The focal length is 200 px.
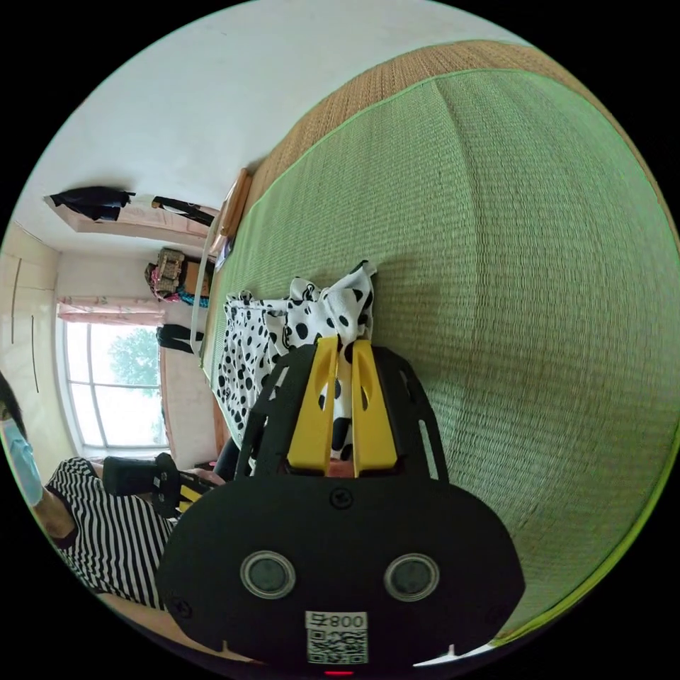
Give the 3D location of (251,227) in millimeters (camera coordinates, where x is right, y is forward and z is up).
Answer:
(-306, 567, 408)

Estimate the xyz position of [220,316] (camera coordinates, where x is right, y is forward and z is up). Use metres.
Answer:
(-0.536, 0.786, 0.138)

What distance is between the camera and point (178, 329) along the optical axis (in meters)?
2.58

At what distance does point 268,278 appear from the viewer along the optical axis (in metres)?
0.41

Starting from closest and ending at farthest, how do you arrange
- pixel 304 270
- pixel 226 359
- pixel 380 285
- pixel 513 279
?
pixel 513 279 < pixel 380 285 < pixel 304 270 < pixel 226 359

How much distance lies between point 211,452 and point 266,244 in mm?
4562

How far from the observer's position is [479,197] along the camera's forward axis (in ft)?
0.37

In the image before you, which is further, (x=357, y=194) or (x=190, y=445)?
(x=190, y=445)

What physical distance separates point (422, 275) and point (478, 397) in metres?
0.11

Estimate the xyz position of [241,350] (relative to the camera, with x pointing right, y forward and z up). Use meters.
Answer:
(-0.253, 0.472, -0.009)

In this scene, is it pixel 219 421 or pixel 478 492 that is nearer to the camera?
pixel 478 492

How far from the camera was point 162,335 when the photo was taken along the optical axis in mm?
2368

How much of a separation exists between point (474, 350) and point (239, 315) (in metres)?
0.54

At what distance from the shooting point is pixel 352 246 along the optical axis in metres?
0.23

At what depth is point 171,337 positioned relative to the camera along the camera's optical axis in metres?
2.49

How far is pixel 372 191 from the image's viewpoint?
0.20m

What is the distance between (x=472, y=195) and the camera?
11.8 centimetres

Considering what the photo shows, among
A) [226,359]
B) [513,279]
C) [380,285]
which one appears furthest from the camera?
[226,359]

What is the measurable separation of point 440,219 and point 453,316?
92 mm

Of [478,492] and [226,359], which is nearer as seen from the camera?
[478,492]

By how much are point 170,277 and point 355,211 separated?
272.6 centimetres

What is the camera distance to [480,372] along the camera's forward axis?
0.12 metres

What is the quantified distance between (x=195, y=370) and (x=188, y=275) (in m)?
1.74
